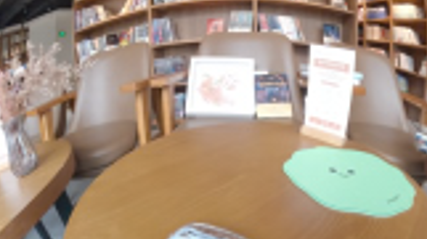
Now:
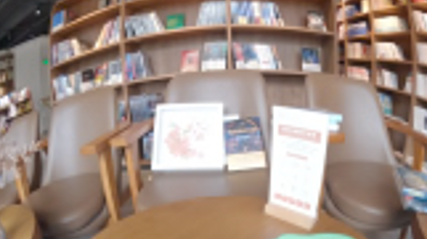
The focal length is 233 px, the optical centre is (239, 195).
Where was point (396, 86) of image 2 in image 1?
[412, 68]
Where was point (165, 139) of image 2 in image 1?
[198, 87]
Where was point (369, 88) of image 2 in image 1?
[387, 62]
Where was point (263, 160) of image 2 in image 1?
[290, 111]
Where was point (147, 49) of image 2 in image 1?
[173, 15]
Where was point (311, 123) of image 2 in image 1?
[342, 57]
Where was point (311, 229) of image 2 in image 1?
[342, 146]
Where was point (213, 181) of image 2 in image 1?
[244, 124]
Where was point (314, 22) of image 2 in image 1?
[335, 1]
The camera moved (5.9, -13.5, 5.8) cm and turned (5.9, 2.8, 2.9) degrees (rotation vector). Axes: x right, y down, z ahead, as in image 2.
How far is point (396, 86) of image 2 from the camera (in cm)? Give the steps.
In image 1: (412, 68)
Lens distortion: too large to triangulate
Depth by eye ≈ 217.3 cm
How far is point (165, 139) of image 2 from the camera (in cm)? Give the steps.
In image 1: (198, 87)
Lens distortion: too large to triangulate
Depth by eye ≈ 91.9 cm
